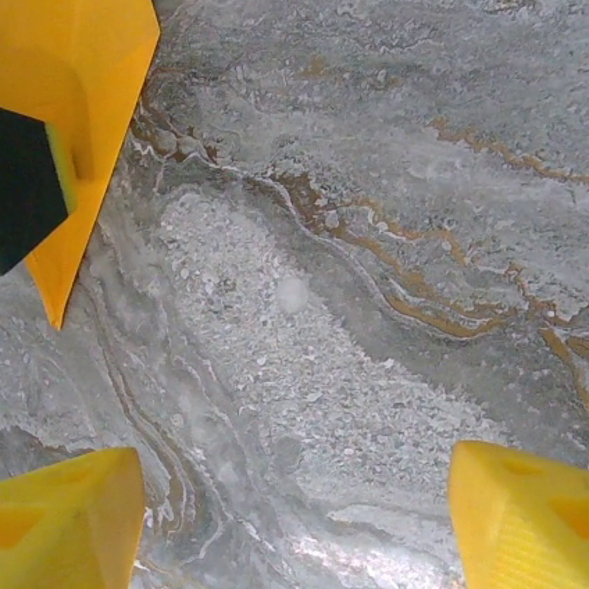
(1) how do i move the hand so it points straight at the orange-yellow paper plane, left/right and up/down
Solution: Left 10.3 cm / up 7.1 cm.
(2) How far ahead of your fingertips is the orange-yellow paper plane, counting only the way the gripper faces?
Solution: 18.3 cm.
